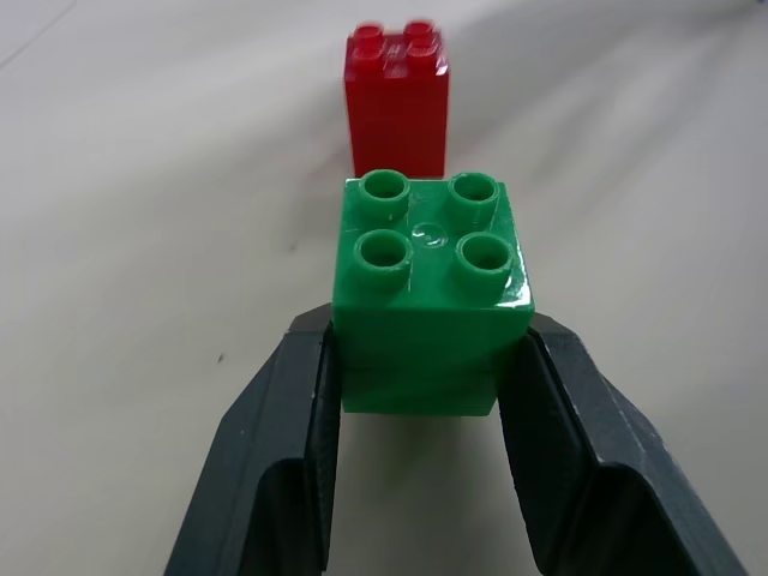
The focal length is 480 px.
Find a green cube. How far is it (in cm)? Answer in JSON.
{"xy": [433, 299], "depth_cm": 7.7}
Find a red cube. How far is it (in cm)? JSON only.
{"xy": [396, 72], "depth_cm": 14.2}
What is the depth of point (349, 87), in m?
0.142
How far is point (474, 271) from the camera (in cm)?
7.5
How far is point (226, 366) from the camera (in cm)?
11.2
